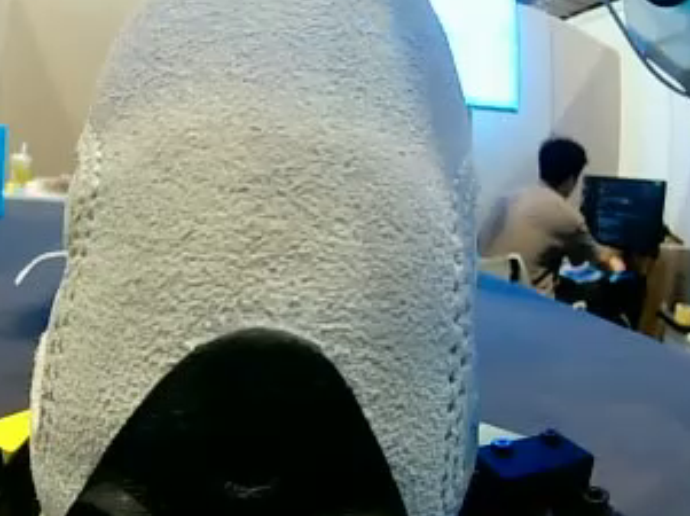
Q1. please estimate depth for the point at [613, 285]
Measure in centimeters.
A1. That's 202.8 cm.

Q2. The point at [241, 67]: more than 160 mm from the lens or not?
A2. no

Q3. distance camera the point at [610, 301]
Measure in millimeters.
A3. 2047 mm.

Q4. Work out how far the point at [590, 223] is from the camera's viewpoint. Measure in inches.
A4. Maybe 92.9 in.

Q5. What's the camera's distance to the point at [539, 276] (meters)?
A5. Close to 1.931 m.

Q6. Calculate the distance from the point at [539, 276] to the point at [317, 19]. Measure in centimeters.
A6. Around 204.0 cm, point to point.

